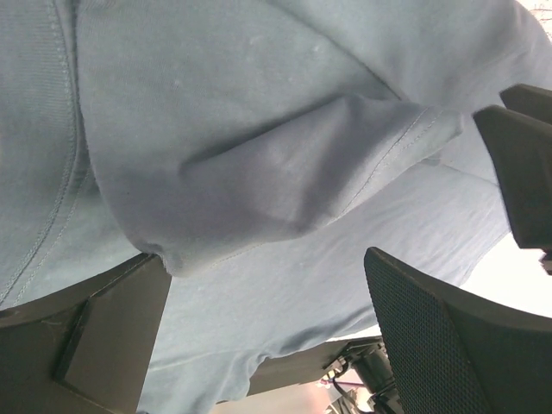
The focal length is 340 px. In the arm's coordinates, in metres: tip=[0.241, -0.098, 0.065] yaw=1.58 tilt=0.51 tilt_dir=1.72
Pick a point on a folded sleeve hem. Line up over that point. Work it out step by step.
Folded sleeve hem: at (285, 172)
Going straight down, the gripper lands at: (256, 236)
Gap right in the image ≈ 0.022 m
Gap up in the image ≈ 0.018 m
Image right, in the arm's axes = (cos(yaw), sin(yaw)) = (cos(1.58), sin(1.58)) = (-0.009, 1.000)
Image up, in the arm's axes = (-sin(yaw), cos(yaw)) = (-1.000, -0.009)
Move = gap right * image right + gap up * image up = 0.022 * (-0.009, 1.000) + 0.018 * (-1.000, -0.009) = (-0.018, 0.022) m
Goal = tip + move = (0.241, -0.098) + (-0.018, 0.022) = (0.223, -0.076) m
Length of the move = sqrt((-0.018)^2 + 0.022^2) = 0.028 m
Already lined up (within 0.02 m)? 0.028 >= 0.02, so no
